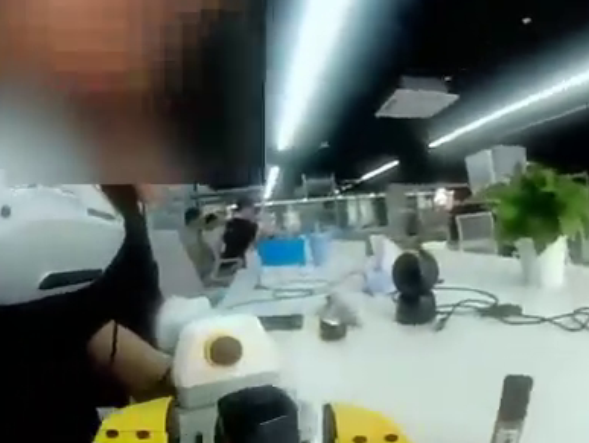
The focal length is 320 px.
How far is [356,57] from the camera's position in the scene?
3067 millimetres

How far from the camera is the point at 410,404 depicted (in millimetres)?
293

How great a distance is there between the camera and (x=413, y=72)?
328.4 centimetres

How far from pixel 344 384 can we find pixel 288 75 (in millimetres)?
3505

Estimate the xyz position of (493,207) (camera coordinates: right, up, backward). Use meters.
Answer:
(0.531, 0.047, -0.740)

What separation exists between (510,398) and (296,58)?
3.339 metres

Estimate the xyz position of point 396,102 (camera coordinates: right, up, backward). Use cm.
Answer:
(131.7, 152.4, -379.3)

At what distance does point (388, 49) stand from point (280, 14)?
1.232m

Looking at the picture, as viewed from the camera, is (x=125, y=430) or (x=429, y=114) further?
(x=429, y=114)

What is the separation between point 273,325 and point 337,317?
14.6 cm

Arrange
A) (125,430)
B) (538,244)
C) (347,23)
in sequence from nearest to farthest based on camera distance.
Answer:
(125,430) < (538,244) < (347,23)

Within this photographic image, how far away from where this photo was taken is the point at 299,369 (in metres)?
0.422

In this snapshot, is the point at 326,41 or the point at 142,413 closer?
the point at 142,413

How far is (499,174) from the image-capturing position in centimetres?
409.5

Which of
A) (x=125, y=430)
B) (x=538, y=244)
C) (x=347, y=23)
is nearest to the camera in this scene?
(x=125, y=430)

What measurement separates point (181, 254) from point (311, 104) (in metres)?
3.309

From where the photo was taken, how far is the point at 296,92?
3663 millimetres

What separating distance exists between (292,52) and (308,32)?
0.377 m

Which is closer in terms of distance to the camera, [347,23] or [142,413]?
[142,413]

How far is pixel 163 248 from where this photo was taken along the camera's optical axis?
140.4cm

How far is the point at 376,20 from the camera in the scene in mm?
2434

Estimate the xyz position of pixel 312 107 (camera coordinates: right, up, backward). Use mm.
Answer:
(275, 1591, -4301)

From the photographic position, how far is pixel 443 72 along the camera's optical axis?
10.415 feet
